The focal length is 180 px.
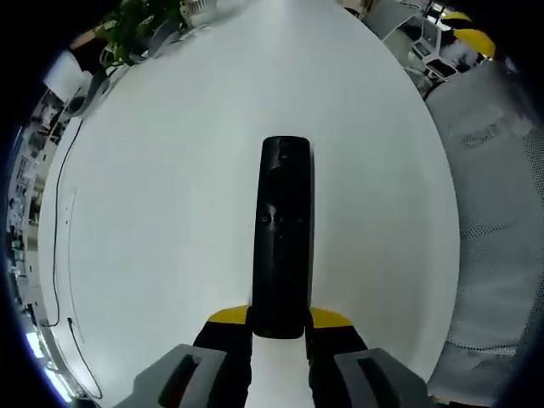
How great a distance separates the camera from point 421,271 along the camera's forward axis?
0.120m

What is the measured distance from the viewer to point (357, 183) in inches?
5.29

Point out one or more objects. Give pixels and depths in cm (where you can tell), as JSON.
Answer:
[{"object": "white table", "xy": [153, 213], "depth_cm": 13.6}, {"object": "grey mesh chair", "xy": [502, 213]}, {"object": "thin cable", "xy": [55, 255]}, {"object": "long black remote control", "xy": [283, 235], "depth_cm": 11.3}]

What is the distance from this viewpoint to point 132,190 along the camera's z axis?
0.142m

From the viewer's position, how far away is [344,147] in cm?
14.0

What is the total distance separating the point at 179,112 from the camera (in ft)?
0.510

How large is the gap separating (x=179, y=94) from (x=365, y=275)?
0.284 meters

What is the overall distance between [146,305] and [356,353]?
178 mm

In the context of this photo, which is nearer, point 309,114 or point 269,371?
point 269,371

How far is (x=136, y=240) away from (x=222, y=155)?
119 millimetres

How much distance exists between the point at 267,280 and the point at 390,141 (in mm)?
166

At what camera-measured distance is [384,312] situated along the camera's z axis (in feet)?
0.380

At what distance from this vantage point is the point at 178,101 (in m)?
0.159

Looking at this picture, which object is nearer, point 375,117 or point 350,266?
point 350,266

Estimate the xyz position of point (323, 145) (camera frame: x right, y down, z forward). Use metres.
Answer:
(0.036, -0.061, 0.141)

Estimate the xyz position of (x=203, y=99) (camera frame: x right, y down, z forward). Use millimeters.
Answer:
(-88, -135, 157)

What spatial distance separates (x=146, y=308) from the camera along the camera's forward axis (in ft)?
0.399
